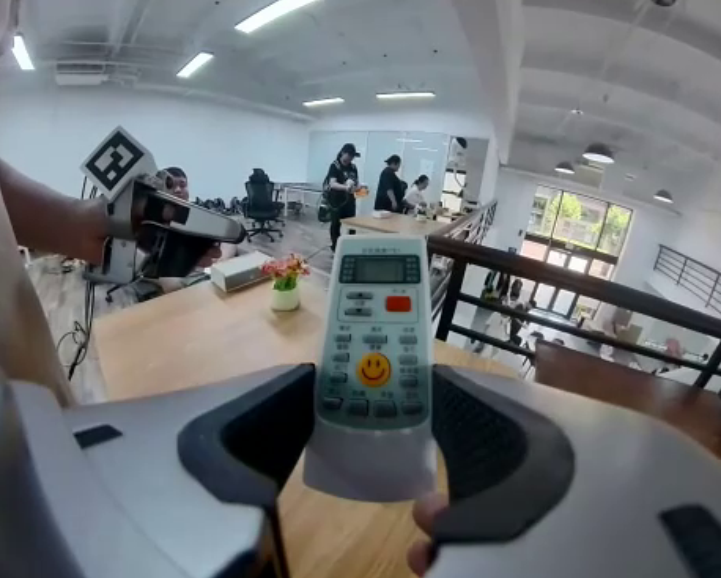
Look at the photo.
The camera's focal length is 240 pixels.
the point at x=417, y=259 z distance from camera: 115 millimetres.
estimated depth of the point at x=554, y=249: 5338 millimetres.
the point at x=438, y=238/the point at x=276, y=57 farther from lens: The point at x=276, y=57.
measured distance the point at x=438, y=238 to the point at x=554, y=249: 6727 millimetres.
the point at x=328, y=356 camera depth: 107 millimetres.
